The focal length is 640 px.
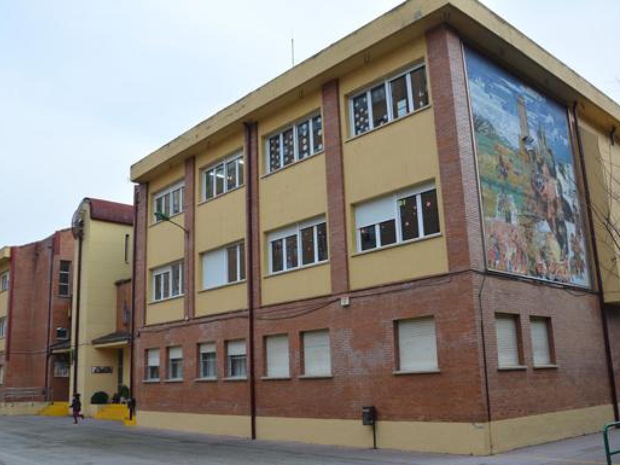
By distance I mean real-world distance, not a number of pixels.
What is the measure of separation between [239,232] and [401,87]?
7.78 metres

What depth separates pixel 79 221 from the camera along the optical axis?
3571cm

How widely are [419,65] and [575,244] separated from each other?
24.0ft

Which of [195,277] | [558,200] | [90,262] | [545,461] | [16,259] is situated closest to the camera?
[545,461]

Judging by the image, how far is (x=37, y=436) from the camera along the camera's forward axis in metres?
22.2

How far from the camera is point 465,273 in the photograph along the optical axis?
48.0 ft

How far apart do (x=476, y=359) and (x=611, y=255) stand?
7.92m

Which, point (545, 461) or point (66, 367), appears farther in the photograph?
point (66, 367)

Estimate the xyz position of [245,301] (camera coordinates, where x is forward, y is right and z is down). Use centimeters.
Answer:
(2109, -214, 229)

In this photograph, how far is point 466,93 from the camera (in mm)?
16092

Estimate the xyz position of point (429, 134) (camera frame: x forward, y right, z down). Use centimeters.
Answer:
(1605, 298, -243)

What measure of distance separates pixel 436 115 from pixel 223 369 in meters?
11.2

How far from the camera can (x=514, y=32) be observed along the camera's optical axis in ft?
56.8

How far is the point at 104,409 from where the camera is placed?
3191cm

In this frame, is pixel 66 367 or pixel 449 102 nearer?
pixel 449 102

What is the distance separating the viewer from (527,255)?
16807mm

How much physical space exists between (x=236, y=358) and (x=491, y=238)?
9760mm

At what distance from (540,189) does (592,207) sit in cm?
295

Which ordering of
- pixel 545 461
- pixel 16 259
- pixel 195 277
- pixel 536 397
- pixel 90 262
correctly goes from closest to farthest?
1. pixel 545 461
2. pixel 536 397
3. pixel 195 277
4. pixel 90 262
5. pixel 16 259

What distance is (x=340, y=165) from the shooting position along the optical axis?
18141 mm

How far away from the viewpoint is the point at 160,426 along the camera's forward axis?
24343 mm

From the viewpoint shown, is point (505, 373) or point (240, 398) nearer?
point (505, 373)

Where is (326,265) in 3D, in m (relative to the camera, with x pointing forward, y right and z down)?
(18.28, 0.46, 0.94)
